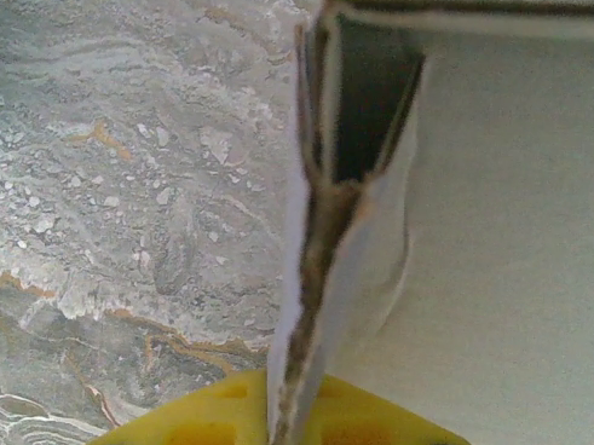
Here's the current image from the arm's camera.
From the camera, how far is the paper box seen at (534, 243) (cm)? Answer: 12 centimeters
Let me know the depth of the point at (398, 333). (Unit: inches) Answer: 5 inches
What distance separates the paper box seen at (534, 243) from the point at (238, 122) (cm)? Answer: 8 centimeters
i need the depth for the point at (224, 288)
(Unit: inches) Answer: 5 inches
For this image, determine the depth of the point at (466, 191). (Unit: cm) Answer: 12 centimeters
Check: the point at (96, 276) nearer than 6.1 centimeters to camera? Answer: no
